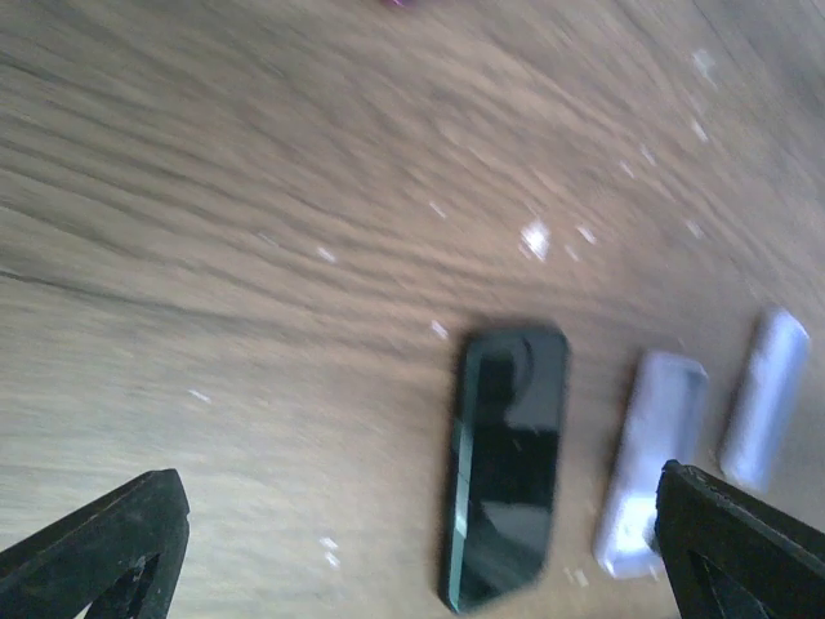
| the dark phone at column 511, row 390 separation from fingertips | 17.4 centimetres |
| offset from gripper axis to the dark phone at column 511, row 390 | right: 4.8 centimetres, down: 7.4 centimetres |
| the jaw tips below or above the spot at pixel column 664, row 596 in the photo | above |
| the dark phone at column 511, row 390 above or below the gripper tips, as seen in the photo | above |
